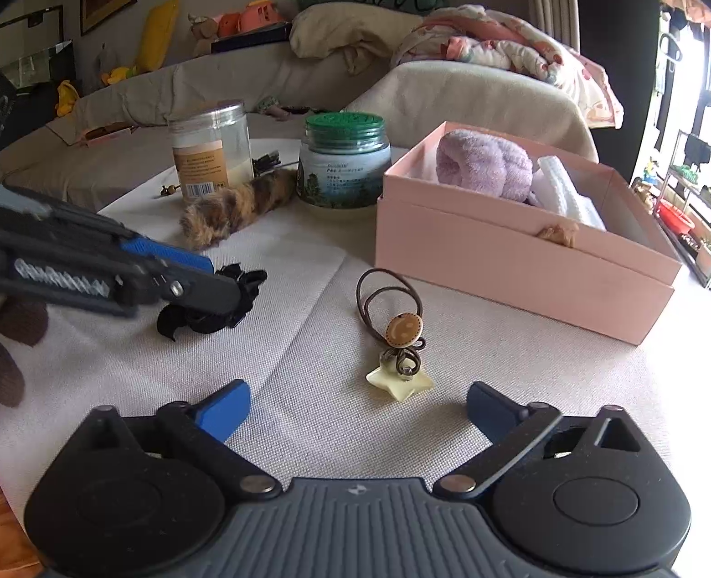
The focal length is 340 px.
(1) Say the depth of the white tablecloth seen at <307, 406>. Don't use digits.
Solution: Six inches.
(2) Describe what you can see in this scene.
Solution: A gripper is reaching over a light cloth-covered surface toward a dark elastic loop with a round brown piece and a star charm. Nearby are a pink box with a rolled purple cloth in it, two jars, and a furry spotted item, while another robot gripper comes in from the left. Behind them is a covered sofa with pillows and bedding on it.
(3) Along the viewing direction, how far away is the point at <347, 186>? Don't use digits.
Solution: Ten inches.
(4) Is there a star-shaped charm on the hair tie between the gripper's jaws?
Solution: Yes, a pale yellow star is attached to it.
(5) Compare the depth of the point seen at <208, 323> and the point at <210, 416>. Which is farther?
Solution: The point seen at <208, 323>.
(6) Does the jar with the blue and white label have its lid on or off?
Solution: Lid on
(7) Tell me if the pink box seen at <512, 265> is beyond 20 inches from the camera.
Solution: No.
